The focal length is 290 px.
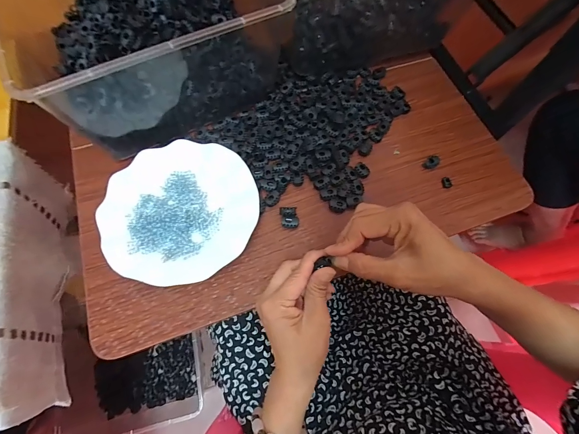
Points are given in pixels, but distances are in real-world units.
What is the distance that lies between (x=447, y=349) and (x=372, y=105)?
37.6 centimetres

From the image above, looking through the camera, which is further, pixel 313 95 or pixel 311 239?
pixel 313 95

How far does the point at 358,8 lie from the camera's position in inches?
15.78

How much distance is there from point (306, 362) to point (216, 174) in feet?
0.814

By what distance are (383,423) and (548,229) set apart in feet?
1.989

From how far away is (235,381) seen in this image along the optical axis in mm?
396

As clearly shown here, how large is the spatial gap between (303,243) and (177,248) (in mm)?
153

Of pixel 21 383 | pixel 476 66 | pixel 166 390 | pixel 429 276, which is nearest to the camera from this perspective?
pixel 429 276

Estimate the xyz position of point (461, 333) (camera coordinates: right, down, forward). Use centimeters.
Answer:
(26.1, 17.8, 44.1)

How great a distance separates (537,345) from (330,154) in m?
0.303

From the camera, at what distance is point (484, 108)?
1.580 feet

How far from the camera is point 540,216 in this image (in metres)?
0.641

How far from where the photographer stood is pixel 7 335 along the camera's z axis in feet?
1.122

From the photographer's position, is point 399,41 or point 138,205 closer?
point 138,205

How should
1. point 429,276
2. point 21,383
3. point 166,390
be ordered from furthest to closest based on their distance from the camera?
point 166,390, point 21,383, point 429,276

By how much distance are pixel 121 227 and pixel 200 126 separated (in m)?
0.176

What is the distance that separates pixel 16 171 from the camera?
16.88 inches

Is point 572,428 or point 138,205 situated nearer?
point 572,428

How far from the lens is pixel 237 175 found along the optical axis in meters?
0.374

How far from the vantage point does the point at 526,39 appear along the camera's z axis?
415 mm

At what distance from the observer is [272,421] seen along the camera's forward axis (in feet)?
0.863

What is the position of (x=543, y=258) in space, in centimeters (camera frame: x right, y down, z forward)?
(61.9, 10.1, 70.6)

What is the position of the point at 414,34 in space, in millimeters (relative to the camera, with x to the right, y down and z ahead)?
(192, -280, 444)
